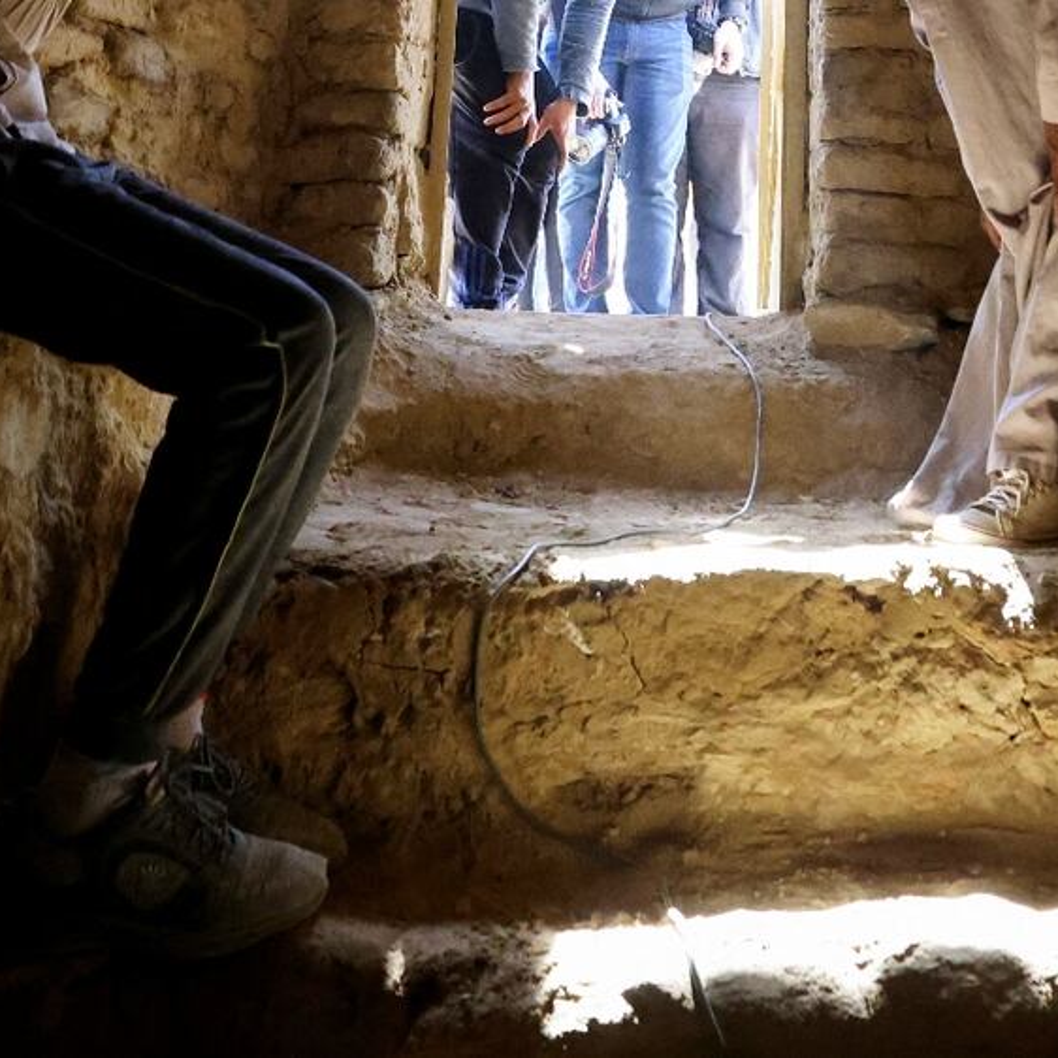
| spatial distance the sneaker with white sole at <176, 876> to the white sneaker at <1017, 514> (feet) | 3.5 |
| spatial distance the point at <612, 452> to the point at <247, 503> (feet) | 3.7 |
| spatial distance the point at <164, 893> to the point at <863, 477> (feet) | 4.5 |
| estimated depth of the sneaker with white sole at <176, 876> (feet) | 5.1 |
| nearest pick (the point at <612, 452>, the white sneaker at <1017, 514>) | white sneaker at <1017, 514> |
